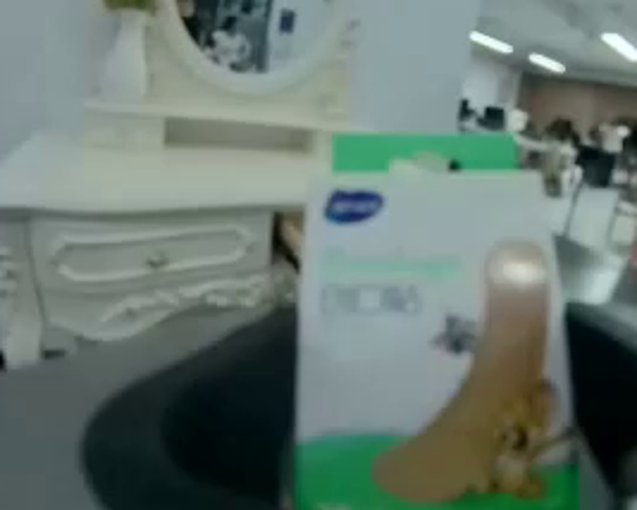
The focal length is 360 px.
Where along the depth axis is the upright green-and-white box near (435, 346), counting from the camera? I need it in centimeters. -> 8.5 cm
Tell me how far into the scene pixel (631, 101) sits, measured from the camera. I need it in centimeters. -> 386.0 cm
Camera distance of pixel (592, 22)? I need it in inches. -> 112.3 in
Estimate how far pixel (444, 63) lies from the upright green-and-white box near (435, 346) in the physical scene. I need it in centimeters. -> 134.8 cm
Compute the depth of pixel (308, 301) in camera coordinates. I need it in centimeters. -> 9.7 cm
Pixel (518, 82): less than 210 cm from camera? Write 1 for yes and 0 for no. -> 0
